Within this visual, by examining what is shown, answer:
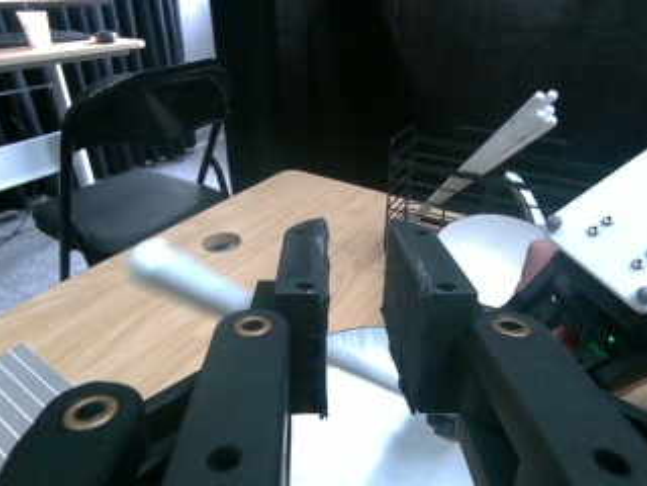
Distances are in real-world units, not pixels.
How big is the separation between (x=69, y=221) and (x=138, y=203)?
0.205 metres

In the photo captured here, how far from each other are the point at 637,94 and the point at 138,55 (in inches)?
83.42

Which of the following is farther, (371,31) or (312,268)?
(371,31)

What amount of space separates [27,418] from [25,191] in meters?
1.999

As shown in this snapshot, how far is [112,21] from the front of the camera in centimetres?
205.4

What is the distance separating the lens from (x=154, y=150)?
8.072 ft

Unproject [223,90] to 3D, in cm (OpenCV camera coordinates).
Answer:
(-23.0, -35.1, 100.4)

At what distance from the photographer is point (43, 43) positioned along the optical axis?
136.6 centimetres

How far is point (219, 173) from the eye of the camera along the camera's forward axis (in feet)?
3.899

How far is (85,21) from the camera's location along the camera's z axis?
6.452ft

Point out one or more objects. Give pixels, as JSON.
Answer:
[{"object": "chopstick", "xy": [189, 278]}]

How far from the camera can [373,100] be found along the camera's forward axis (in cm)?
152.2

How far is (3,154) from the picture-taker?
1.652 metres

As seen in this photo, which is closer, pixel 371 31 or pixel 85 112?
pixel 85 112

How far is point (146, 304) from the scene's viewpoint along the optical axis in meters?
0.453

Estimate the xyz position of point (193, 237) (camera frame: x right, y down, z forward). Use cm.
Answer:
(-17.0, -0.7, 56.9)

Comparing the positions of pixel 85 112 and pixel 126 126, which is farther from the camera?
pixel 126 126

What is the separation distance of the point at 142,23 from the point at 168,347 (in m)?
2.251
